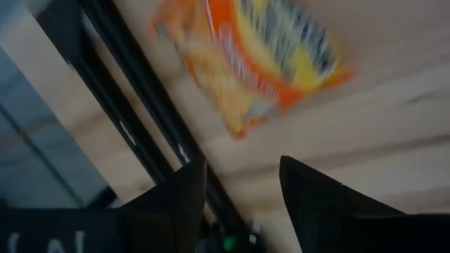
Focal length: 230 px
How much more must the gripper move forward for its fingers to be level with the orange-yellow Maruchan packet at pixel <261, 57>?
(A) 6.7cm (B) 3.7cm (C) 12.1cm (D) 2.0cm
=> A
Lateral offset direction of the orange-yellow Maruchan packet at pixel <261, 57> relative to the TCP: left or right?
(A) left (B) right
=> B
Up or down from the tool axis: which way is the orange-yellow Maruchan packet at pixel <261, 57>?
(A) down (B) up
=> B
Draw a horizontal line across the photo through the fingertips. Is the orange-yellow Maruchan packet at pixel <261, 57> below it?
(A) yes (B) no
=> B
